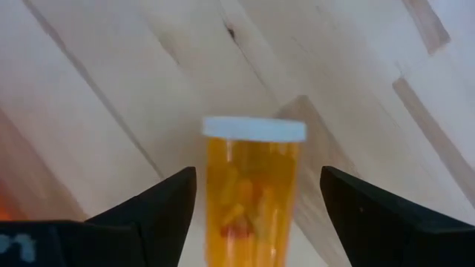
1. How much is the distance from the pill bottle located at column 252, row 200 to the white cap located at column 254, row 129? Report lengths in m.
0.036 m
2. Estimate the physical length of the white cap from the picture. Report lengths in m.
0.057 m
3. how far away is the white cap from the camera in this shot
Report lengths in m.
0.123 m
